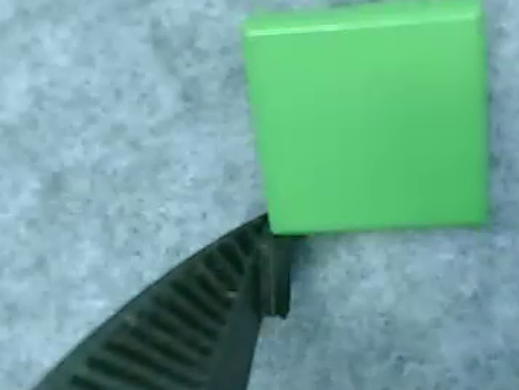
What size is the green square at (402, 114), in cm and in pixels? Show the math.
Physical size ≈ 3.4 cm
Opposite edges: (254, 122), (486, 110)
Size in pixels = √((486 − 254)² + (122 − 110)²) = 232 px
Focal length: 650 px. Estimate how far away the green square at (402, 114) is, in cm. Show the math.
Distance = focal length × physical size ÷ size in pixels = 650 × 3.4 ÷ 232 = 9.5 cm
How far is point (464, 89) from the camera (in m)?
0.094
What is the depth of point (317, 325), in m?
0.122
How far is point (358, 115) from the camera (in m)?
0.097
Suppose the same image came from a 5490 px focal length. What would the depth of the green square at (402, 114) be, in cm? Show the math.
Distance = focal length × physical size ÷ size in pixels = 5490 × 3.4 ÷ 232 = 80.5 cm
